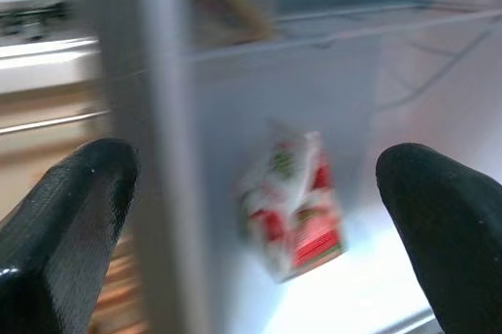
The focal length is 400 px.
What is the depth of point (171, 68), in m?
0.16
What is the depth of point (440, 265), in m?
0.08
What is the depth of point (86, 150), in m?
0.08
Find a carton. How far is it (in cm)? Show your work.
Position in the image: (293, 209)
Edge pixels: (272, 145), (304, 272)
Apparent size = √((304 − 272)² + (272 − 145)²) = 131 px
Actual size ≈ 10.6 cm
Depth = focal length × actual size ÷ apparent size = 400 × 10.6 ÷ 131 = 32.4 cm
